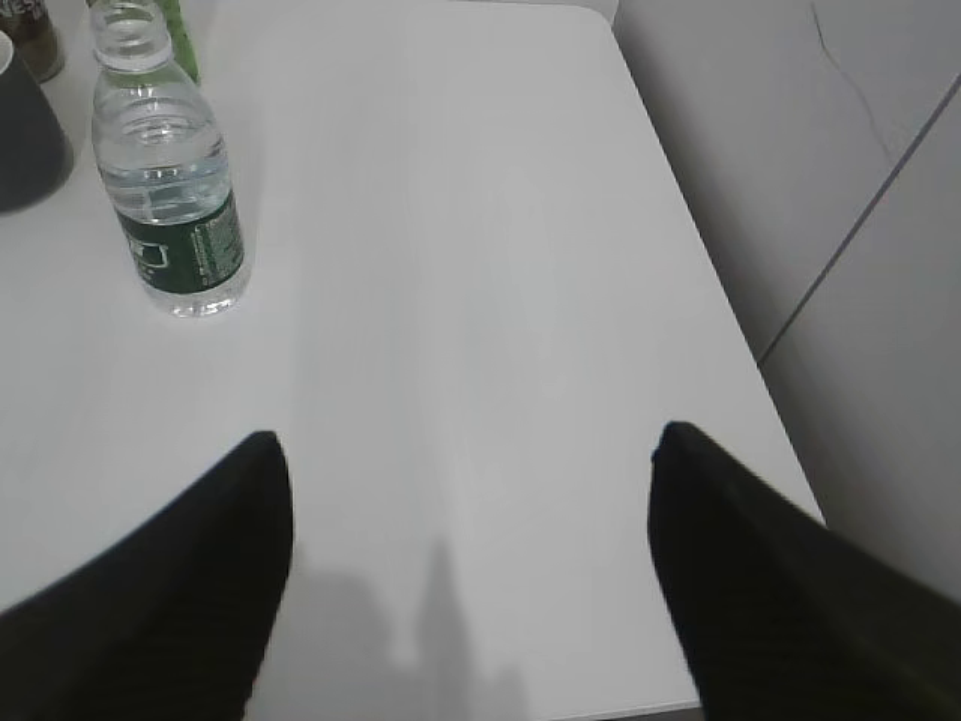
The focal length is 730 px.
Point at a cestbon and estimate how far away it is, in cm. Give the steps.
Location: (164, 196)
Endpoints: (100, 177), (220, 134)
Span in pixels = sqrt((220 - 100)^2 + (177 - 134)^2) = 127 px
Physical span ≈ 5.7 cm
Distance = focal length * physical span / span in pixels = 730 * 5.7 / 127 = 32.8 cm
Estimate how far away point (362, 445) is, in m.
0.381
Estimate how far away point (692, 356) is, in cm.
44.4
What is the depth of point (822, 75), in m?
0.453
